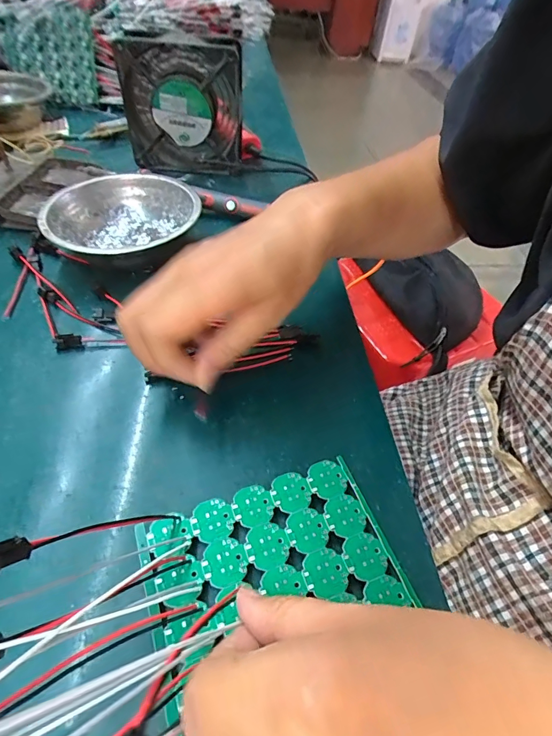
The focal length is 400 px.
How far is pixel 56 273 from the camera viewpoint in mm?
343

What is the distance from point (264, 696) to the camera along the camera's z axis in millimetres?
100

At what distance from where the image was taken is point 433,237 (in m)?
0.336

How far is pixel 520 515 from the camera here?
0.783 feet

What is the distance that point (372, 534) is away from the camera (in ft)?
0.691

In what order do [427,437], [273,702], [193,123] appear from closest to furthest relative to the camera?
[273,702], [427,437], [193,123]

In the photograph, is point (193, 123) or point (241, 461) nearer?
point (241, 461)

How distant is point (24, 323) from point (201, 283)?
0.571 ft

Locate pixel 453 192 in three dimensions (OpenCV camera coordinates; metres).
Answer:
(0.126, -0.124, 0.284)

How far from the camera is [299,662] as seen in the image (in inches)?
4.07

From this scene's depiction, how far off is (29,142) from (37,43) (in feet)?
0.563

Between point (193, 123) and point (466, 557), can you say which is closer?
point (466, 557)

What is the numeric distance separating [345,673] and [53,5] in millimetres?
746

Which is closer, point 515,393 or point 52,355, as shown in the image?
point 515,393

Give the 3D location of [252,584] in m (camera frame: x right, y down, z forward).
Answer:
(-0.011, 0.105, 0.195)

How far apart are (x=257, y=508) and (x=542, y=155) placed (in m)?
0.264

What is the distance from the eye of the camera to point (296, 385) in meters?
0.287

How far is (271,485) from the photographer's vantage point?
22.4 centimetres

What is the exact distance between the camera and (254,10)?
0.896 metres

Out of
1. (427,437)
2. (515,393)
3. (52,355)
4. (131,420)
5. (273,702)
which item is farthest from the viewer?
(427,437)

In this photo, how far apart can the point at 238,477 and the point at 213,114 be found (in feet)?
1.273

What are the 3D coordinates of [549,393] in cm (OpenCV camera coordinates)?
(13.7, 1.3, 20.2)

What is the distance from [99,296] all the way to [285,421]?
181mm
